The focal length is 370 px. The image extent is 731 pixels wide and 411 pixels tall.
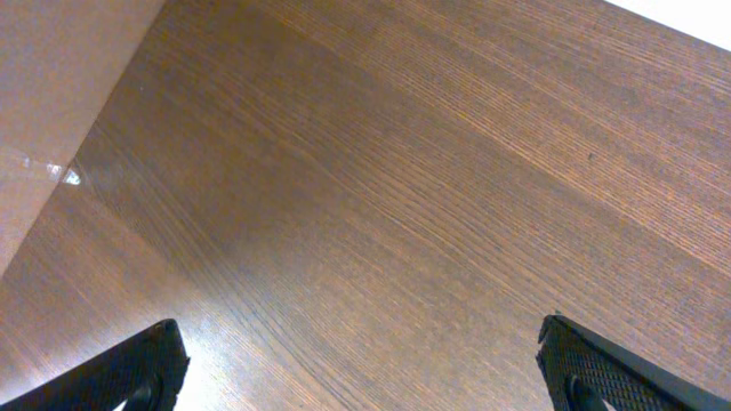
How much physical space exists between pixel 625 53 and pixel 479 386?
0.306 metres

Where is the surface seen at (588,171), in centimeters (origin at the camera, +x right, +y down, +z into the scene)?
(18.4, -2.9, 30.6)

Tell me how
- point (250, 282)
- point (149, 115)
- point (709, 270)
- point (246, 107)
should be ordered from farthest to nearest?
point (149, 115), point (246, 107), point (250, 282), point (709, 270)

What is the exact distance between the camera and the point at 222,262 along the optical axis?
1.249ft

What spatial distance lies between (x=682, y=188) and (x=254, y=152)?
38.0 cm

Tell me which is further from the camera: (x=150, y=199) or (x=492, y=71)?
(x=150, y=199)

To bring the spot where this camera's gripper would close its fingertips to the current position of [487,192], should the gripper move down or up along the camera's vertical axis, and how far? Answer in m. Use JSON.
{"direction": "up", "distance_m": 0.046}

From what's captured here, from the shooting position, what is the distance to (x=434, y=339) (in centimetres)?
32.1

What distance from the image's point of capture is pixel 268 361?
0.356m

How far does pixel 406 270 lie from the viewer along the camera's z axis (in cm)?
33.3

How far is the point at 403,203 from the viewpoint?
1.118 ft

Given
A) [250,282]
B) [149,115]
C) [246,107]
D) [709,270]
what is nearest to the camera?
[709,270]

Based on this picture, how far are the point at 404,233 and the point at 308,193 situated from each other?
102 mm

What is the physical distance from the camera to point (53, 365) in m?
0.421

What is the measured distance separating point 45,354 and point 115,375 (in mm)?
501

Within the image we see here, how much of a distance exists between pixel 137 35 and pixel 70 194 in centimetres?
20.7

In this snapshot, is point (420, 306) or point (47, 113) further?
point (47, 113)

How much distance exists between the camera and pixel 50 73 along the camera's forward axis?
0.383 meters

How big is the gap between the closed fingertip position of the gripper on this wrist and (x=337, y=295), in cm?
25.7

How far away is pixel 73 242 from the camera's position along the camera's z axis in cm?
43.3

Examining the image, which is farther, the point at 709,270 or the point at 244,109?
the point at 244,109

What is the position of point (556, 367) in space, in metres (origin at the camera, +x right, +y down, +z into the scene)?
(0.045, 0.038, 0.088)

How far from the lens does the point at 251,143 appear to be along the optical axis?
388 millimetres

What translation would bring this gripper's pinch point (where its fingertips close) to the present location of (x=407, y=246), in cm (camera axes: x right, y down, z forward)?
(3.7, 0.2, 24.0)

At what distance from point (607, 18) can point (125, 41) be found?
50.3 centimetres

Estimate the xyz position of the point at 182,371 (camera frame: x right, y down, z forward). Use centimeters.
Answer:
(-4.8, 4.3, 9.6)

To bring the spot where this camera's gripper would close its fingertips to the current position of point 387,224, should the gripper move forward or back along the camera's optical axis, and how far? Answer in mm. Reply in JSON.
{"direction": "forward", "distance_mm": 247}
